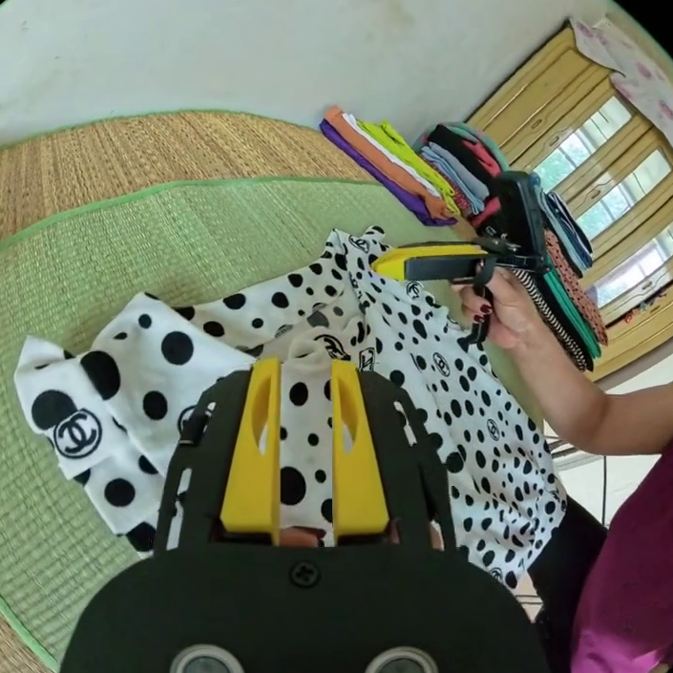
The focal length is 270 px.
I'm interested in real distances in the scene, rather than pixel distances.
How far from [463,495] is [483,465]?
9.7 centimetres

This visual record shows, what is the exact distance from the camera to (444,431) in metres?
0.313

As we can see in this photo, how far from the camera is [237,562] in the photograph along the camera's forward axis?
0.133 ft

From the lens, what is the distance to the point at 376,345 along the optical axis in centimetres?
32.4

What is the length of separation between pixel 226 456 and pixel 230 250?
10.37 inches

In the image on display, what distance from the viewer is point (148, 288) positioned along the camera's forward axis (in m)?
0.208

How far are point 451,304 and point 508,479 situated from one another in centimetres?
34.6

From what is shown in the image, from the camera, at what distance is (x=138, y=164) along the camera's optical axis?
0.881 ft

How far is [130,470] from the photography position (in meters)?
0.122

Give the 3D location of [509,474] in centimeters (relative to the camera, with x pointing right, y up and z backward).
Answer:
(30.4, -22.2, -36.8)

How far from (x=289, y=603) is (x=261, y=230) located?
360mm

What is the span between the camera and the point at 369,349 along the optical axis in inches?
12.23

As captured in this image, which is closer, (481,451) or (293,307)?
(293,307)

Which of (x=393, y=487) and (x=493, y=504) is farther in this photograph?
(x=493, y=504)

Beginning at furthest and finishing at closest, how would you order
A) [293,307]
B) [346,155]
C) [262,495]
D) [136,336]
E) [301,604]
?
[346,155] > [293,307] > [136,336] > [262,495] > [301,604]

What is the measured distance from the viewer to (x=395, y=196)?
712 millimetres

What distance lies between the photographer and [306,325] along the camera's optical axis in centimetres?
28.7

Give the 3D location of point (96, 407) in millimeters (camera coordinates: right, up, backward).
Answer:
(-148, -40, -120)

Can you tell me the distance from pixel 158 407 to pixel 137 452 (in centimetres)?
3.5

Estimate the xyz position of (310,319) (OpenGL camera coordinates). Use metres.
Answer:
(-0.028, 0.019, -0.295)

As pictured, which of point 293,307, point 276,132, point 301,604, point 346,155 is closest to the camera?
point 301,604

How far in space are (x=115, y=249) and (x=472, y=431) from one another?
0.515m

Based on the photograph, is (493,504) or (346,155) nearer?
(493,504)
